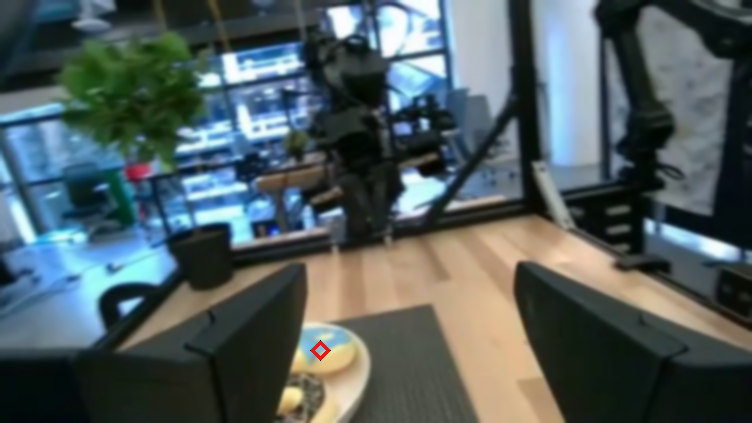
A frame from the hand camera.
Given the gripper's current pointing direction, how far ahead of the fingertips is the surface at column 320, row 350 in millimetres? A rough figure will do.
206mm
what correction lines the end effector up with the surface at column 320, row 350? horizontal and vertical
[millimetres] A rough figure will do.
Left 68mm / down 195mm
